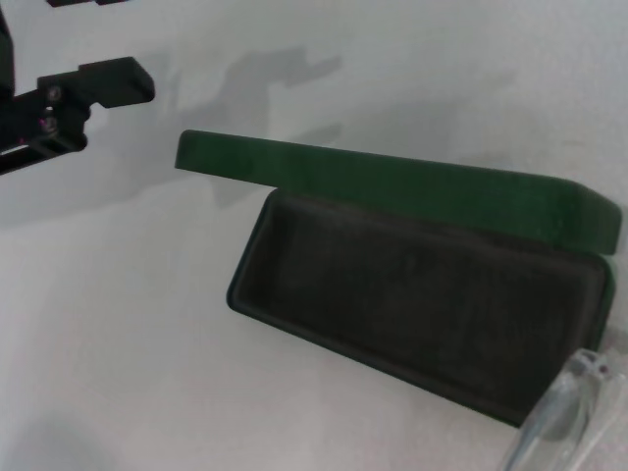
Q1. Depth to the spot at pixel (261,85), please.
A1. About 34.6cm.

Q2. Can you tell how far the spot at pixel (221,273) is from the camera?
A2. Around 31.3cm.

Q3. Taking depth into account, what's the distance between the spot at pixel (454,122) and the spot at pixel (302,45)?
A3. Best guess: 11.6cm.

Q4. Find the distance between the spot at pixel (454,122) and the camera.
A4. It's roughly 26.5cm from the lens.

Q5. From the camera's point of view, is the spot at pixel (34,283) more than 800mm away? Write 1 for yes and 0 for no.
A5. 0

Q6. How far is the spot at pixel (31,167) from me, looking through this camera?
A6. 46.4cm.

